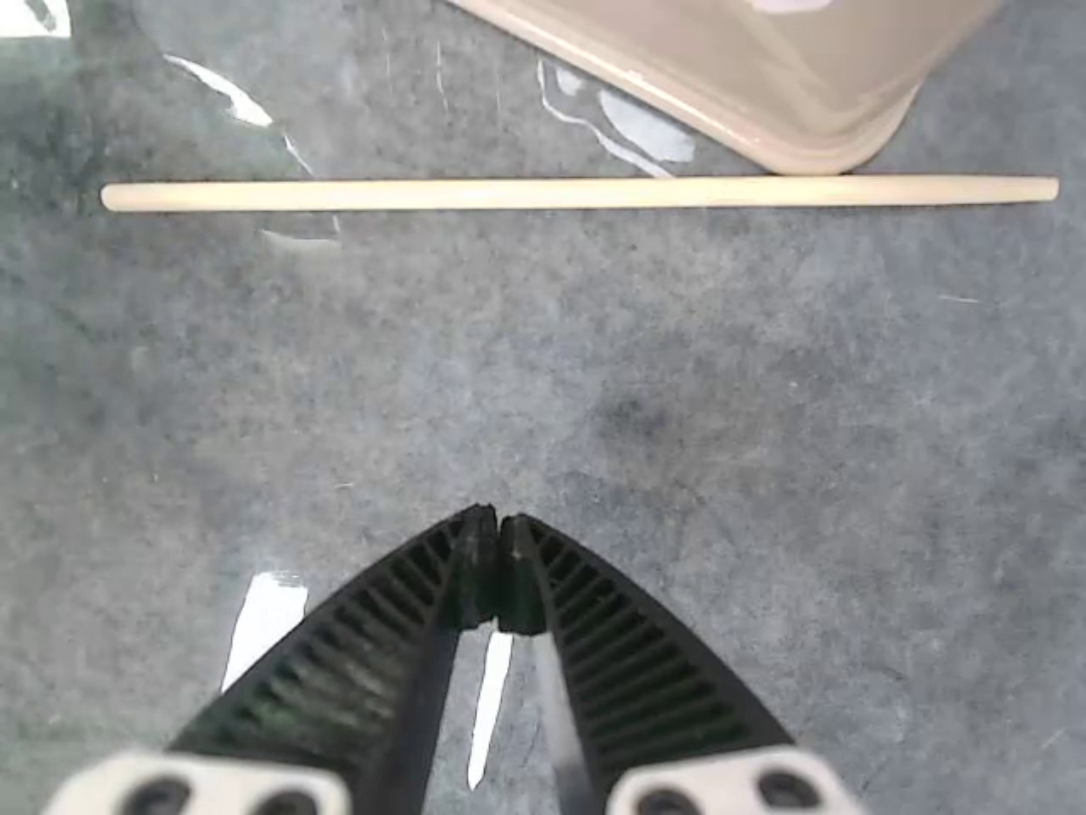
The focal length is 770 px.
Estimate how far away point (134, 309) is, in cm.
17.0
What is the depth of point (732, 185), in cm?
15.6
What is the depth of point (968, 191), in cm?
15.2
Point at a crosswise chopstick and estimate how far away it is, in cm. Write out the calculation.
Location: (577, 196)
Opposite edges: (100, 198), (1057, 189)
Size in the image = √((1057 - 100)² + (198 - 189)²) = 957 px
Actual size ≈ 19.9 cm
Distance = focal length × actual size / size in the image = 770 × 19.9 / 957 = 16.0 cm
